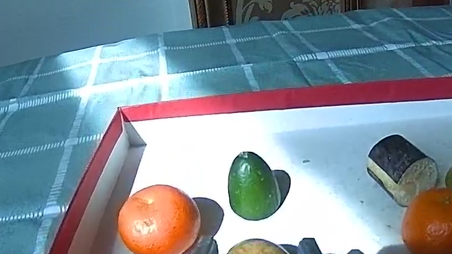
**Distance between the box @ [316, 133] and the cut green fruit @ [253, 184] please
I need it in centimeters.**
About 10.8cm, straight-line.

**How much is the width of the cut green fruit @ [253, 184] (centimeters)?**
It's about 3.0cm across.

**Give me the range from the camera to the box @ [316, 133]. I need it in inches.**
Roughly 13.7in from the viewpoint.

